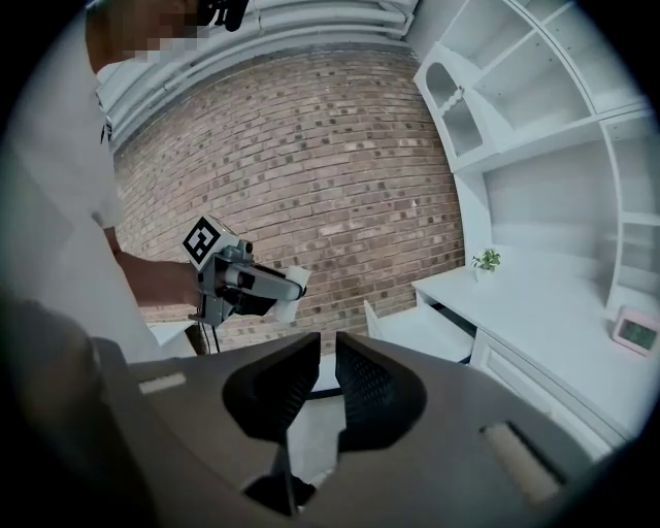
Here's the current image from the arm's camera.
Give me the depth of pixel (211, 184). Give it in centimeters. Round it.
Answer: About 71 cm.
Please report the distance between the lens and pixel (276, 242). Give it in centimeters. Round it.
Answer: About 78 cm.
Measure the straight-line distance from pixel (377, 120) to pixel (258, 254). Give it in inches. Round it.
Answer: About 40 in.
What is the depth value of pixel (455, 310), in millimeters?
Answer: About 417 mm.
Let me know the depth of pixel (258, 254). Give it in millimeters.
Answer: About 781 mm.
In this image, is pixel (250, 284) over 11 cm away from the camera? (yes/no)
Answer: Yes.
